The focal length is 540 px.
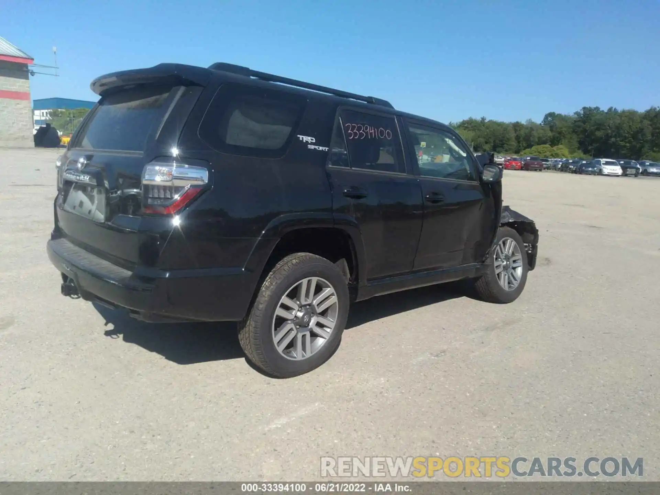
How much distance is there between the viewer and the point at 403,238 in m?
4.23

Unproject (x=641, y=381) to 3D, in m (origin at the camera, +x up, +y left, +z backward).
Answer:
(-0.98, -2.28, -3.94)

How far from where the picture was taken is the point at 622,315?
558 cm

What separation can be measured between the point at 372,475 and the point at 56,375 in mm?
2168

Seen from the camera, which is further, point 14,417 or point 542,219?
point 542,219

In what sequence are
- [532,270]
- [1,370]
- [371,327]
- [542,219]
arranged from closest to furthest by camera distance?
[1,370] < [371,327] < [532,270] < [542,219]

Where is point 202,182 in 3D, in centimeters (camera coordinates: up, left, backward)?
(37, 72, -303)

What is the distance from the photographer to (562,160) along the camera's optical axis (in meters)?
62.3

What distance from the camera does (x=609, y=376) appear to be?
3988 millimetres

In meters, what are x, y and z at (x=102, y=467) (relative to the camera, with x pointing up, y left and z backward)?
(-1.07, 1.11, -2.63)

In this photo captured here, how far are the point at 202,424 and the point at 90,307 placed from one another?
230cm

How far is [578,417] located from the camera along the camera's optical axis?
11.0 feet

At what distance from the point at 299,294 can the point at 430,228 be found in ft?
4.78

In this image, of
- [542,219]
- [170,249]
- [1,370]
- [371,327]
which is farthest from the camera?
[542,219]

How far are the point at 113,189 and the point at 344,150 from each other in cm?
160

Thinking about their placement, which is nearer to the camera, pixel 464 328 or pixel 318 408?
pixel 318 408

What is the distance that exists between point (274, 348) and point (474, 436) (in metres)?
1.31

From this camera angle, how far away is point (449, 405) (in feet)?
11.2

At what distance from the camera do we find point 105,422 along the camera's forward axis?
118 inches

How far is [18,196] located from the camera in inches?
458

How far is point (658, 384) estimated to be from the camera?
3.90 m

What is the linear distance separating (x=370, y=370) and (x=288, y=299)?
0.83 meters
